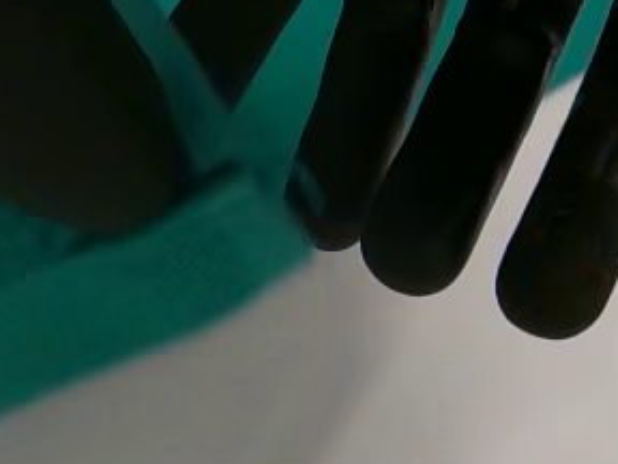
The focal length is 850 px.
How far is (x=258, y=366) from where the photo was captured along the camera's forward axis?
0.697ft

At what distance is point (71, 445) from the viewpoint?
182 millimetres

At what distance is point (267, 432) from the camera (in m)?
0.206

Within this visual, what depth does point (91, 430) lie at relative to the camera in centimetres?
18.5

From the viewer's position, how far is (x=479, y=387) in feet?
0.802

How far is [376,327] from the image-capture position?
23.5cm

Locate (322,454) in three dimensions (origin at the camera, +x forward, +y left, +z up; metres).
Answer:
(0.211, -0.004, -0.057)

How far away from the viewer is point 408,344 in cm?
23.8

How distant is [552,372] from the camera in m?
0.260

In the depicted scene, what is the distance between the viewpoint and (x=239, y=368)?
0.687 feet
